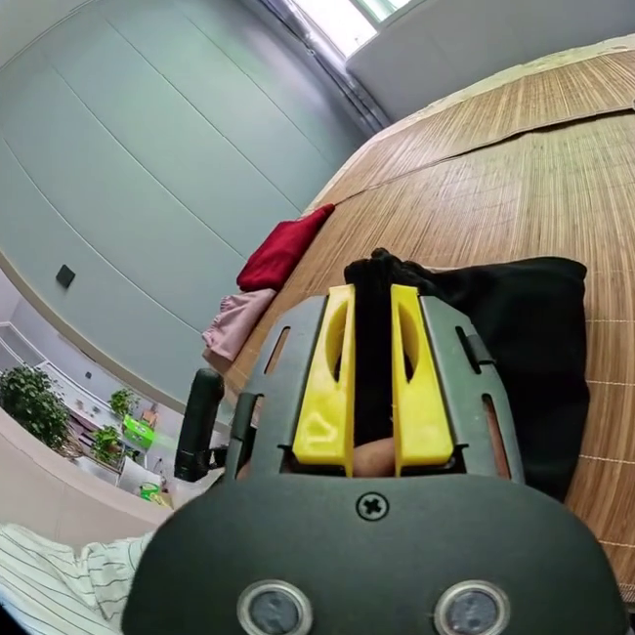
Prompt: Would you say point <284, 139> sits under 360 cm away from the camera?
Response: Yes

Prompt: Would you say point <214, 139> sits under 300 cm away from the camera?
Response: Yes

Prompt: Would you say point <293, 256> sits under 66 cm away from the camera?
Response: No

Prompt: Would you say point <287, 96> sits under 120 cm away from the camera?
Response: No

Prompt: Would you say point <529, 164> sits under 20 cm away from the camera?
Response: No

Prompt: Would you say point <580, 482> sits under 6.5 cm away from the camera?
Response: No

